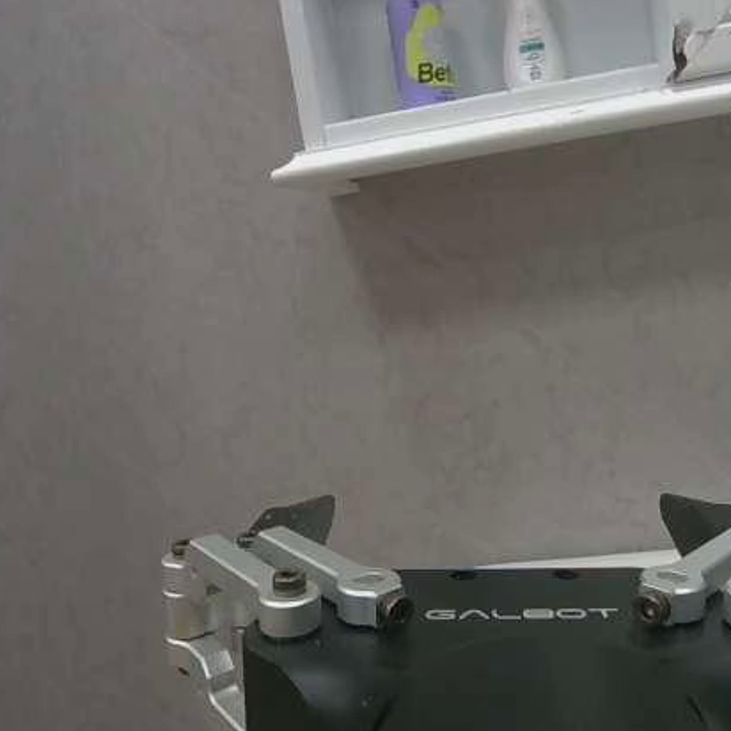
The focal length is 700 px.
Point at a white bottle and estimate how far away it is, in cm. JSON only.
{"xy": [533, 54], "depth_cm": 53.9}
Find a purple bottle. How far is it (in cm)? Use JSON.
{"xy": [426, 77], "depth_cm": 53.5}
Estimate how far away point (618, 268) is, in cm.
60.8
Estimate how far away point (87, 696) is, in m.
0.75
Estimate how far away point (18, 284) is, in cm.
69.4
